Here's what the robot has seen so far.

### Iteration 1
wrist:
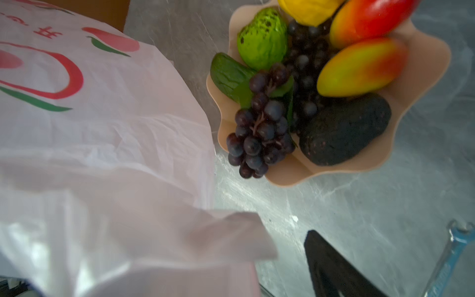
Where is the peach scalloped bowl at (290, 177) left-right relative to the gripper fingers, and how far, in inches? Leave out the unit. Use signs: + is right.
2.9

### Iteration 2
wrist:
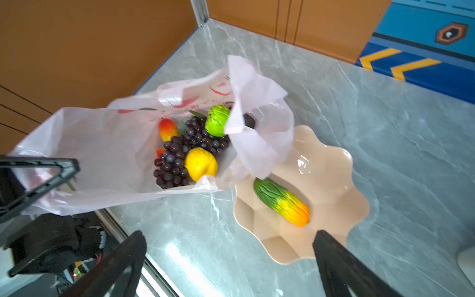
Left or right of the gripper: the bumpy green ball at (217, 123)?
left
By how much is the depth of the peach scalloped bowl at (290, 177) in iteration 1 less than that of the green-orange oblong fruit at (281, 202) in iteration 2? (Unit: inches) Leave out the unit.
4.9
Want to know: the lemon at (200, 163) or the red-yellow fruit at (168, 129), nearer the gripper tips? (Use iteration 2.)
lemon
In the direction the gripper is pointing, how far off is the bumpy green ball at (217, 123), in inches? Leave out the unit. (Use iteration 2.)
11.5
